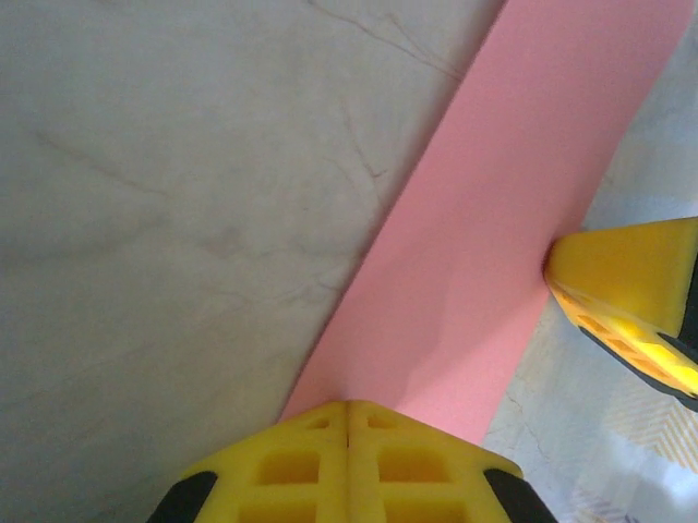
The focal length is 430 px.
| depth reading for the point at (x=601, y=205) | 164 mm |
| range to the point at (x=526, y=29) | 100 mm |
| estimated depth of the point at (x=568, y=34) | 113 mm |
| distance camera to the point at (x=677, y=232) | 119 mm |
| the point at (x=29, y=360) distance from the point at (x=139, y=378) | 14 mm |
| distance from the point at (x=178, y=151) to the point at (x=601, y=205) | 163 mm |
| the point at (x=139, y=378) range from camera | 60 mm |
